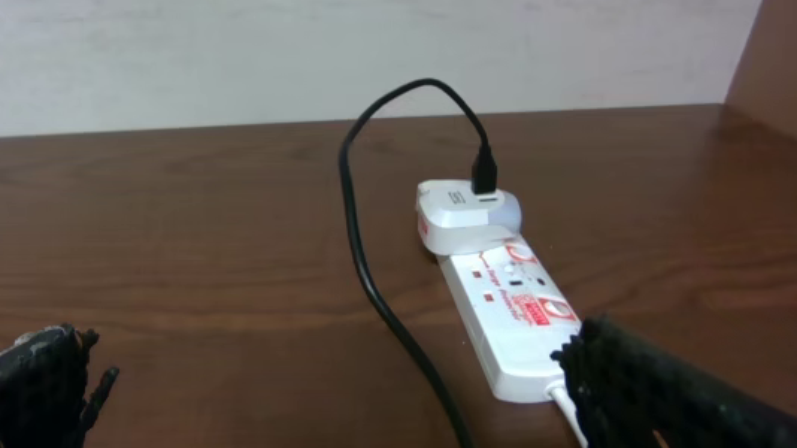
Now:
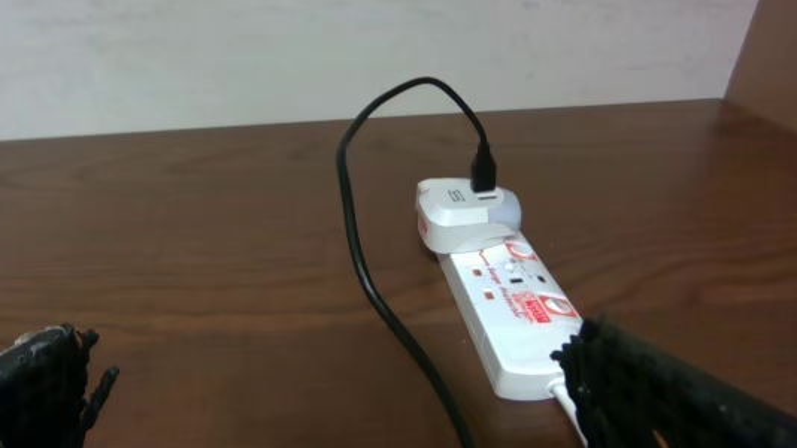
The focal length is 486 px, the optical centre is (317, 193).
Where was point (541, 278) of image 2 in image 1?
[540, 281]
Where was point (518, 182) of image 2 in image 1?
[519, 185]
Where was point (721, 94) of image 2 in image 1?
[722, 99]
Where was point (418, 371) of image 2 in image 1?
[418, 372]
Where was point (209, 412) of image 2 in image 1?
[209, 411]
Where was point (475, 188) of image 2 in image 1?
[475, 190]
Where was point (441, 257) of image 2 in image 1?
[440, 259]
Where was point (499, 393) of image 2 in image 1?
[497, 395]
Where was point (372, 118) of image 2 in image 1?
[374, 119]
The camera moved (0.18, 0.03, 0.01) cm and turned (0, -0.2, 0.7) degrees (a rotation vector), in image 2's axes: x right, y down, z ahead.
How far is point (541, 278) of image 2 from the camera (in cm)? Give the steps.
Match in image 1: (540, 281)
Lens distortion: small
Corrected for the turn = (540, 281) rotated by (0, 0.2, -0.7) degrees = (543, 278)
Shift in x = 543 - 541 = 2 px, too small to triangulate
Depth by eye ≈ 31.1 cm
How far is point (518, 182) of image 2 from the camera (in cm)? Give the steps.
Match in image 1: (519, 185)
Lens distortion: small
Corrected for the turn = (519, 185) rotated by (0, 0.2, -0.7) degrees = (521, 183)
Shift in x = 521 - 518 = 3 px, too small to triangulate
Depth by eye ≈ 45.9 cm
